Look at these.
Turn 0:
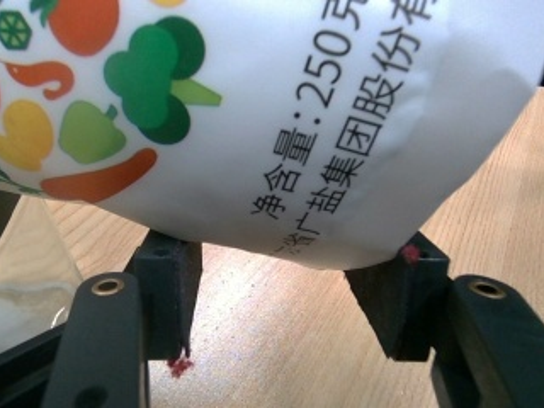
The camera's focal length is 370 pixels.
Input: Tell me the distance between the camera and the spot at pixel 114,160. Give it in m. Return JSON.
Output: {"value_m": 0.061}
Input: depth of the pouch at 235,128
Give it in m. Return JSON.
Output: {"value_m": 0.057}
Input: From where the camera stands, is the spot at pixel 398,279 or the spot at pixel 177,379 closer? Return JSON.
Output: {"value": "spot at pixel 398,279"}
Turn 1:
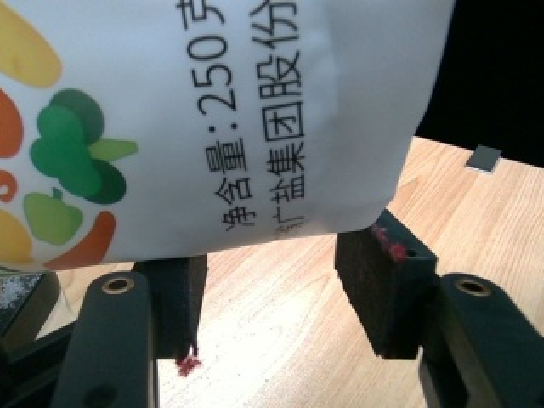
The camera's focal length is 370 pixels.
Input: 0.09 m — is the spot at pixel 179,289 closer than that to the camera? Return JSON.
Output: {"value": true}
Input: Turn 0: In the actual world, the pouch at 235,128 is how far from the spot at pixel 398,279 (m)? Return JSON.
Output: {"value_m": 0.047}
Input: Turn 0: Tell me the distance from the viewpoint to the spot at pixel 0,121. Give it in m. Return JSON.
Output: {"value_m": 0.058}
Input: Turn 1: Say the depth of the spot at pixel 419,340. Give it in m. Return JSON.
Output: {"value_m": 0.081}
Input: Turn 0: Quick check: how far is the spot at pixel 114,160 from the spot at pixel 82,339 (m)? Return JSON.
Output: {"value_m": 0.029}
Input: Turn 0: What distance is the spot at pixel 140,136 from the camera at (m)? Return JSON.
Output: {"value_m": 0.059}
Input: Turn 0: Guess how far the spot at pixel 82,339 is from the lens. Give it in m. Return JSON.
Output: {"value_m": 0.053}
